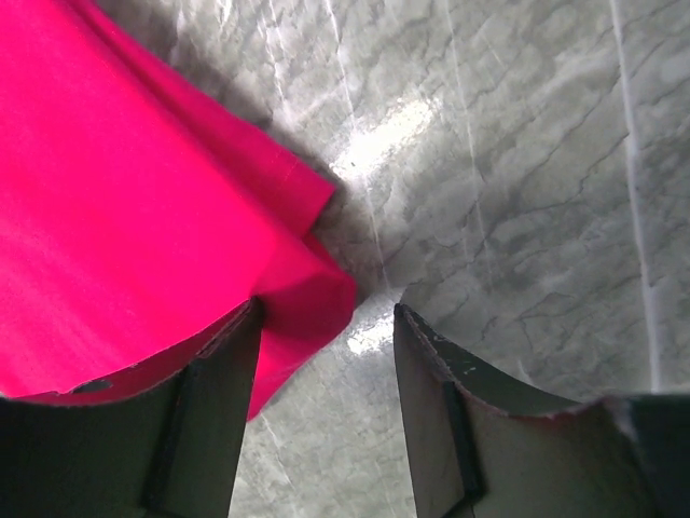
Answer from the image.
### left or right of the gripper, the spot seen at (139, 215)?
From what I can see, left.

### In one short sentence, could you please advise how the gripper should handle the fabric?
Pinch a folded edge gently between the fingertips and lift it slowly so that it doesn't slip or snag.

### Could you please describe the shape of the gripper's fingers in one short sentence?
The fingers are wide at the base and taper to narrow tips.

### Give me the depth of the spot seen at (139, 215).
Close to 15.0 cm.

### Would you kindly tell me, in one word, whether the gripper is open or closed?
Open

